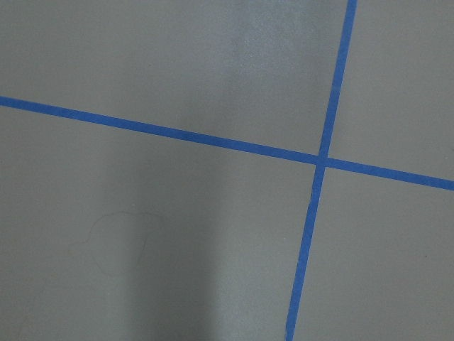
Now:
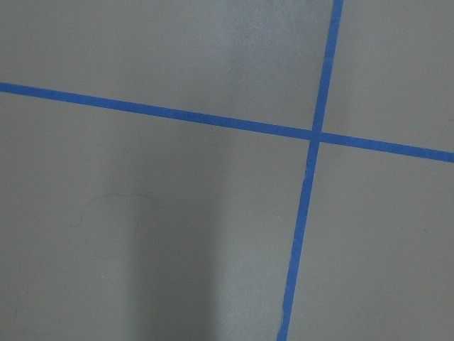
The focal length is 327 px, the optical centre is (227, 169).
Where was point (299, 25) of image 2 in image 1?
[308, 54]
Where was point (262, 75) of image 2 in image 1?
[271, 100]
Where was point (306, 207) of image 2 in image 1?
[311, 230]
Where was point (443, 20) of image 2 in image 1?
[446, 53]
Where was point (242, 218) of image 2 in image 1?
[248, 239]
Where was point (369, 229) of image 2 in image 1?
[371, 253]
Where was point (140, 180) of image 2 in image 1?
[149, 199]
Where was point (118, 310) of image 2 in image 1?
[122, 328]
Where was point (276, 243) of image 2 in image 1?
[280, 264]
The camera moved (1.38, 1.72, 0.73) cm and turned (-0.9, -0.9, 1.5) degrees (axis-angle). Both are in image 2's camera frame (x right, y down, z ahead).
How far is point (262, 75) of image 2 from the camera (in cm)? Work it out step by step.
Same point in image 1: (271, 100)
Lens distortion: small
Corrected for the turn = (271, 100) rotated by (0.9, 0.9, -1.5) degrees = (275, 93)
Parallax in y = 93 − 75 = 18 px
Pixels from centre = 93 − 169 = -76 px
Depth = (focal length × move down − pixels from centre × move ahead) / parallax = (327 × 1.72 − (-76) × 0.73) / 18 = (562.44 − (-55.48)) / 18 = 617.92 / 18 = 34.3 cm
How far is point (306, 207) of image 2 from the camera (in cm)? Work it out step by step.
Same point in image 1: (311, 230)
Lens distortion: small
Corrected for the turn = (311, 230) rotated by (0.9, 0.9, -1.5) degrees = (318, 223)
Parallax in y = 223 − 207 = 16 px
Pixels from centre = 223 − 169 = 54 px
Depth = (focal length × move down − pixels from centre × move ahead) / parallax = (327 × 1.72 − 54 × 0.73) / 16 = (562.44 − 39.42) / 16 = 523.02 / 16 = 32.7 cm
